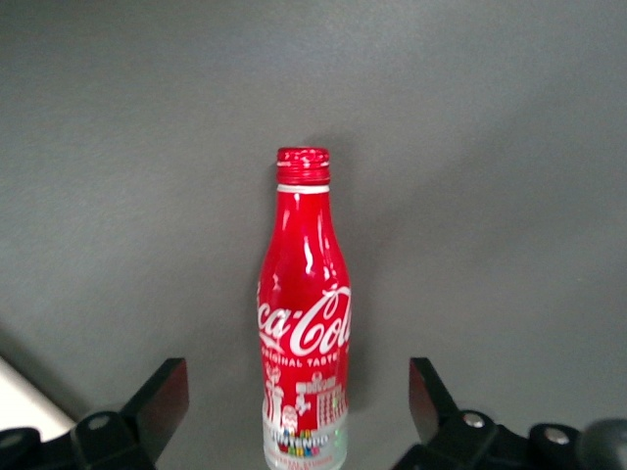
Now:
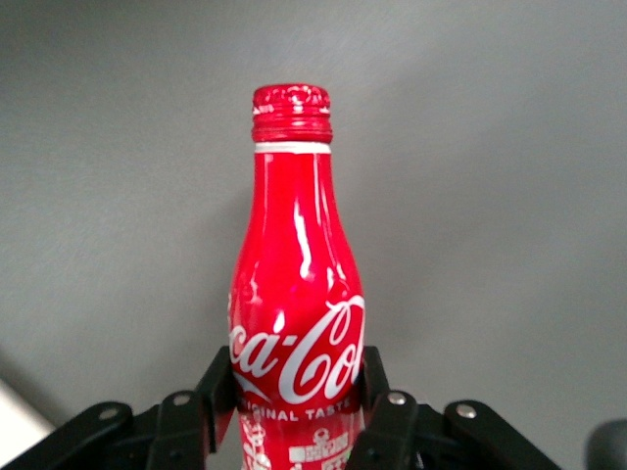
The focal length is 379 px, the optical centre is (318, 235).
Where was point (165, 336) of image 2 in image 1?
[191, 335]
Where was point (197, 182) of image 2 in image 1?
[226, 162]
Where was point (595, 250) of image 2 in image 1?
out of view
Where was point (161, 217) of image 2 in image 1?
[185, 203]
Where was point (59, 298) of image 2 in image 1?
[76, 292]
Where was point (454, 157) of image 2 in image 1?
[531, 130]
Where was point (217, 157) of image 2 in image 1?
[248, 131]
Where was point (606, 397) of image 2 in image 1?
out of view
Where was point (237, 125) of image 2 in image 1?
[272, 93]
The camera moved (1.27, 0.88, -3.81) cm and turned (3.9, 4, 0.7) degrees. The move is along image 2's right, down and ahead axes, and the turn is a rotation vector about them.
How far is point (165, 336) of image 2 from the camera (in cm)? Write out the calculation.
In image 1: (191, 335)
Lens distortion: small
Corrected for the turn = (191, 335) rotated by (-3.9, -4, -0.7) degrees = (159, 368)
Disparity in y = 368 − 336 = 32 px
Pixels from centre = 368 − 235 = 133 px
Depth = (focal length × move down − pixels from centre × move ahead) / disparity = (379 × 0.88 − 133 × (-3.81)) / 32 = (333.52 − (-506.73)) / 32 = 840.25 / 32 = 26.3 cm
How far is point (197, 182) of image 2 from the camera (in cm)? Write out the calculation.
In image 1: (226, 162)
Lens distortion: small
Corrected for the turn = (226, 162) rotated by (-3.9, -4, -0.7) degrees = (198, 189)
Disparity in y = 189 − 182 = 7 px, too small to triangulate
Depth by eye ≈ 25.2 cm
